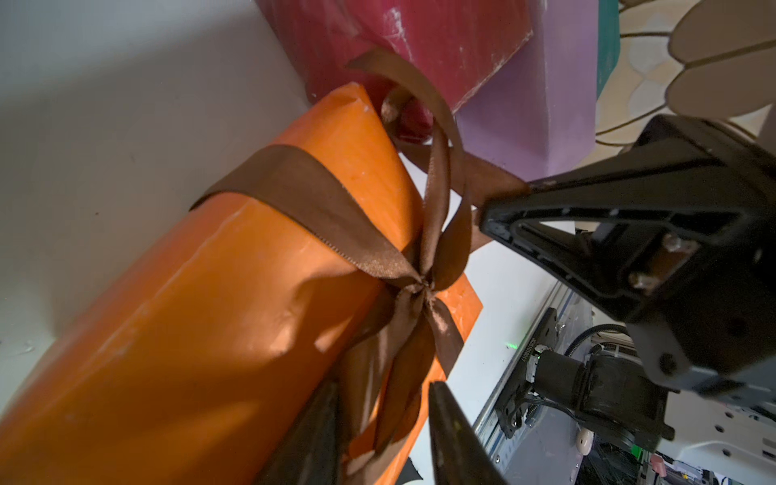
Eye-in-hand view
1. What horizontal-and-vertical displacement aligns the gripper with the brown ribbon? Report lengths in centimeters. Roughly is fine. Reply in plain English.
1 cm to the right and 3 cm up in the tool frame.
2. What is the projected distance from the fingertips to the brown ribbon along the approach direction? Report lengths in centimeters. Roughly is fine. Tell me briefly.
Approx. 3 cm.
